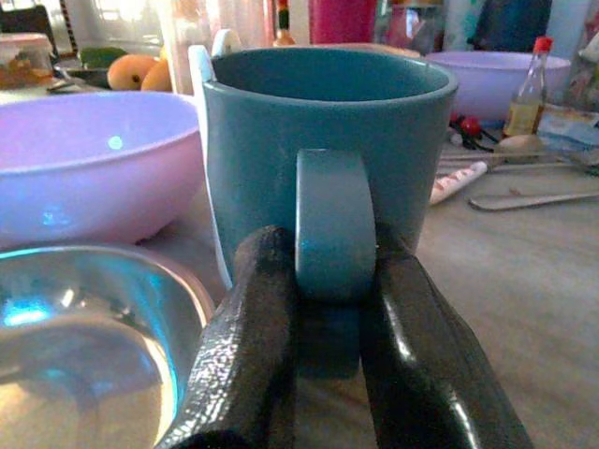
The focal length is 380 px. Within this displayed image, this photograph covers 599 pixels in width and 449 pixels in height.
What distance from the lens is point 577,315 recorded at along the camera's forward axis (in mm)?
167

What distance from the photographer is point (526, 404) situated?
0.128m

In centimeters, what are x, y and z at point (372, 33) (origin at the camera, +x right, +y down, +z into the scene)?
(10.7, -27.6, 55.8)

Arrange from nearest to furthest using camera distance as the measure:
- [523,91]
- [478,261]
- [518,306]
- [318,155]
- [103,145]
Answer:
[318,155] → [518,306] → [478,261] → [103,145] → [523,91]

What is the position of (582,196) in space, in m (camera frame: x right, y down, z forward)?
(0.201, -0.016, 0.268)

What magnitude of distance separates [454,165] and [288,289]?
0.304 meters

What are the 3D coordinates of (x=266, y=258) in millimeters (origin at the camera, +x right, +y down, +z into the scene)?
(-6, 7, 72)

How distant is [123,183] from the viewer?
0.157m

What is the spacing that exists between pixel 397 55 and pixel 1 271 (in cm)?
17.9

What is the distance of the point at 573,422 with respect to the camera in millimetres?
123

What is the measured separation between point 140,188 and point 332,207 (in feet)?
0.389

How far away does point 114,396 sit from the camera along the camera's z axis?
131 millimetres

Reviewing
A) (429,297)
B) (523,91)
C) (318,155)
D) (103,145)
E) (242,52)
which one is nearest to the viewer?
(429,297)

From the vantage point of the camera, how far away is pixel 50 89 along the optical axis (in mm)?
520

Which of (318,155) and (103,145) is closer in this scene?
(318,155)

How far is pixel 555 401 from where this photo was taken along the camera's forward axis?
12.9 cm

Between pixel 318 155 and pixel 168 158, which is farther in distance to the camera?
pixel 168 158

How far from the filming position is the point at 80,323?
155 mm

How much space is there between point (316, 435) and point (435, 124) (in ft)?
0.295

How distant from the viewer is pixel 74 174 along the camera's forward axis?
5.86 inches

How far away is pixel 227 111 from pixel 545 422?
0.137 meters

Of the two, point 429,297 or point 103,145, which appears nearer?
point 429,297

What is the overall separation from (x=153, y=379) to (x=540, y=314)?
164 mm
